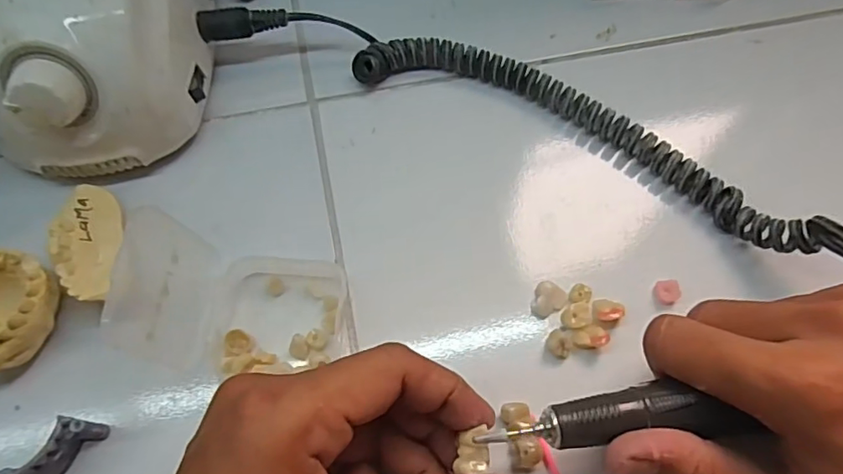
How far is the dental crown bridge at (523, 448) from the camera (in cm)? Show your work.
Edges: (512, 402), (529, 473)
Physical span ≈ 3.1 cm
Apparent span = √((529 − 512)² + (473 − 402)²) = 73 px
Focal length ≈ 560 px
Distance = focal length × physical span / apparent span = 560 × 3.1 / 73 = 23.8 cm
